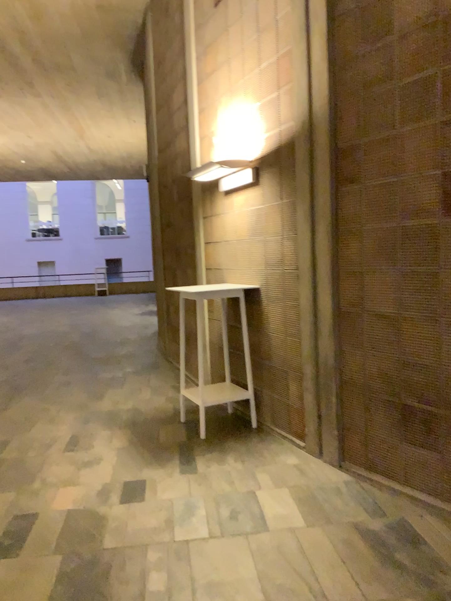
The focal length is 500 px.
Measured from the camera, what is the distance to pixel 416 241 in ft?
8.81

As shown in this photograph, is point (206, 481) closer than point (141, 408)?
Yes

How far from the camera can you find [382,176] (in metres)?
2.82

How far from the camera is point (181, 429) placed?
13.2 ft

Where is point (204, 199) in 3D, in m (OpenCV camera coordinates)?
(-0.20, -0.93, 4.94)

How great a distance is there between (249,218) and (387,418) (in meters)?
1.92

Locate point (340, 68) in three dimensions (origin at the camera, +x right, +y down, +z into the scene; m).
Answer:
(0.70, -1.36, 3.01)

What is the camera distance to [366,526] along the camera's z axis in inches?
101

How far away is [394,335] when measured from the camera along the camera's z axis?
2.86 metres

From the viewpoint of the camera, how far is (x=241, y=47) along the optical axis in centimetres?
399

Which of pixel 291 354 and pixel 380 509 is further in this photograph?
pixel 291 354

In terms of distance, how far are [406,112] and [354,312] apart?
117 centimetres

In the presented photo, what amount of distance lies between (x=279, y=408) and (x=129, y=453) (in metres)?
1.17

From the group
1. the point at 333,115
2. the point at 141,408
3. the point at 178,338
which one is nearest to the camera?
the point at 333,115

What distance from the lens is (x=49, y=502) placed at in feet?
9.71

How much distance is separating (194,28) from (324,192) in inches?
104

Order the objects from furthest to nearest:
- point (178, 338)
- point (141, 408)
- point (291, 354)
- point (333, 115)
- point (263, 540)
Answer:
point (141, 408) → point (178, 338) → point (291, 354) → point (333, 115) → point (263, 540)

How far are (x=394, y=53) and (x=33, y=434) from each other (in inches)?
148

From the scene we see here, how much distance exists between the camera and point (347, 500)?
2848 millimetres

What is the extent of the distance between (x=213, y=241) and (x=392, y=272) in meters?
2.25

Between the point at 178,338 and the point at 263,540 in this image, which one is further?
the point at 178,338

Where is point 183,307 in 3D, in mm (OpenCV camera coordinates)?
(-352, 116, 4266)

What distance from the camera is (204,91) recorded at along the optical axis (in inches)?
185
